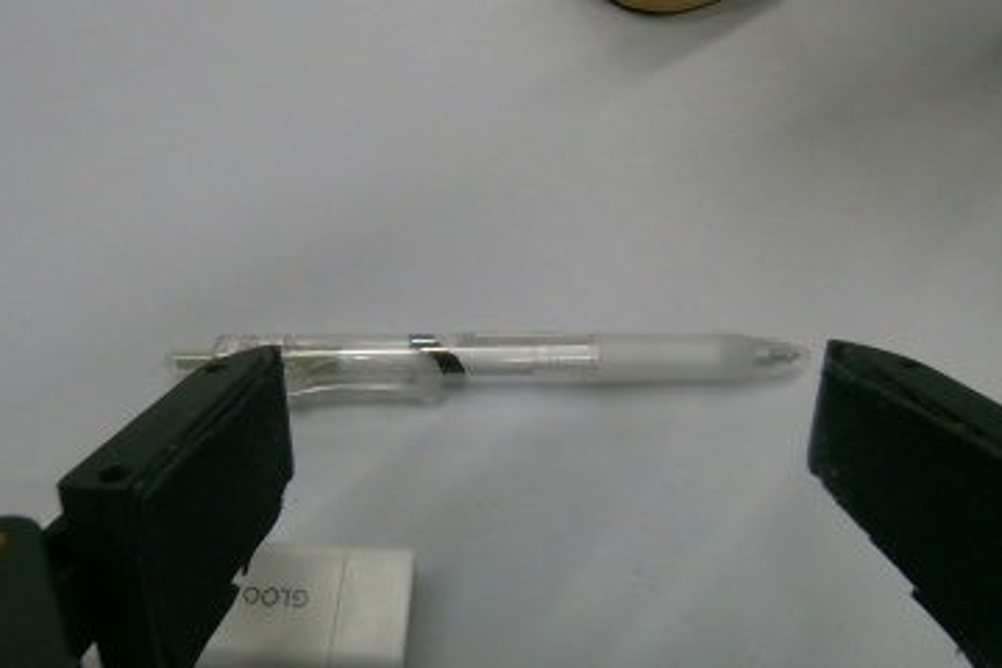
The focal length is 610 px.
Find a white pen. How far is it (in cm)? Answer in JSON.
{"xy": [346, 368], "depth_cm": 14.5}
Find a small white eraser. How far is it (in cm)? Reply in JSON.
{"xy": [315, 616], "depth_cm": 9.8}
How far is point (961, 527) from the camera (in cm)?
6.6
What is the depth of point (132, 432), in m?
0.066
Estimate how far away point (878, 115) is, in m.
0.211
